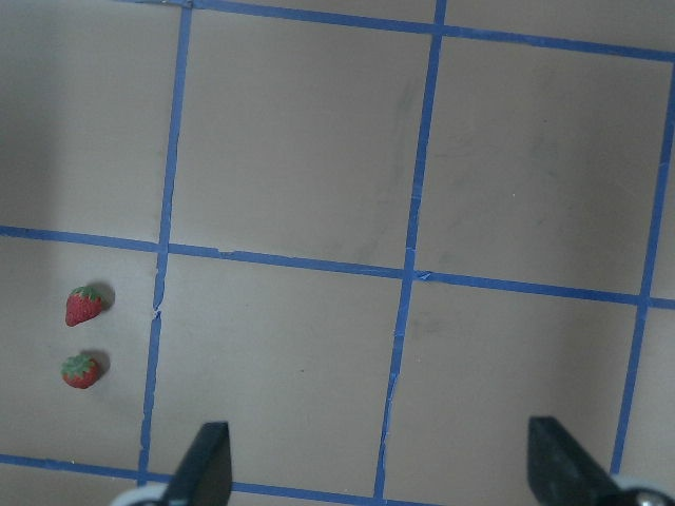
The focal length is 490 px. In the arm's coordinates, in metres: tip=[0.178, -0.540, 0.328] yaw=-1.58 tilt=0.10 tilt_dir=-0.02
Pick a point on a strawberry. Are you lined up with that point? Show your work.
Strawberry: at (85, 303)
Spot straight below the gripper: (355, 309)
Offset right in the image: about -0.254 m
Offset up in the image: about 0.015 m
Image right, in the arm's axes = (cos(yaw), sin(yaw)) = (cos(-1.58), sin(-1.58)) = (-0.009, -1.000)
Image up, in the arm's axes = (-sin(yaw), cos(yaw)) = (1.000, -0.009)
Move = offset right * image right + offset up * image up = -0.254 * (-0.009, -1.000) + 0.015 * (1.000, -0.009) = (0.017, 0.254) m
New position = tip + move = (0.178, -0.540) + (0.017, 0.254) = (0.195, -0.286) m
Distance to move = sqrt(0.017^2 + 0.254^2) = 0.255 m
Lined up (within 0.02 m)? 0.255 >= 0.02, so no
